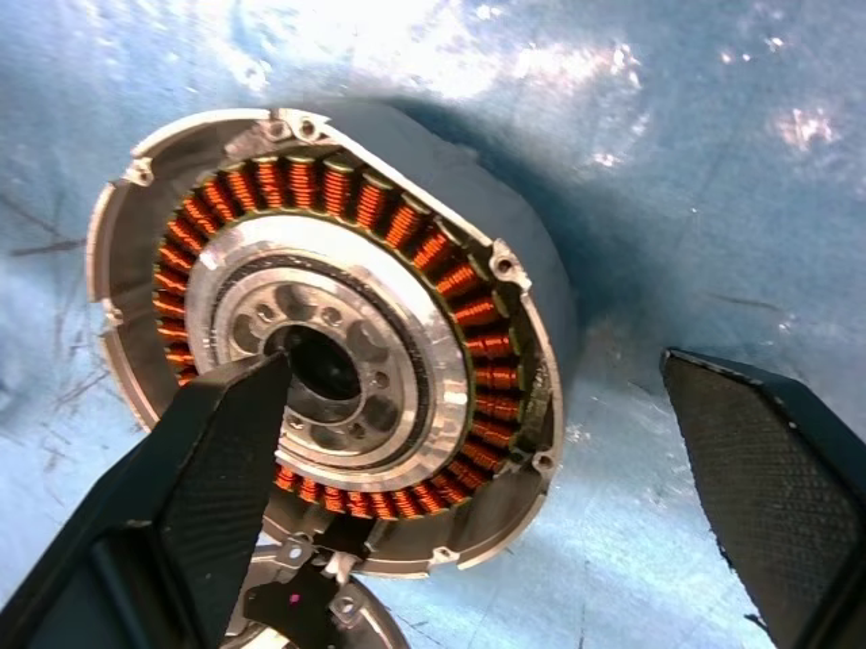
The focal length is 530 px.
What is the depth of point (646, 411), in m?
0.113
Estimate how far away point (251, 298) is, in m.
0.101
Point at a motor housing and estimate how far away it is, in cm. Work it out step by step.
Pixel: (326, 340)
Edge pixels: (138, 146), (546, 492)
Size in the image = √((546 - 138)² + (492 - 146)²) = 535 px
Real size ≈ 10.0 cm
Distance = focal length × real size / size in the image = 530 × 10.0 / 535 = 9.9 cm
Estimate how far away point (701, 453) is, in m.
0.091
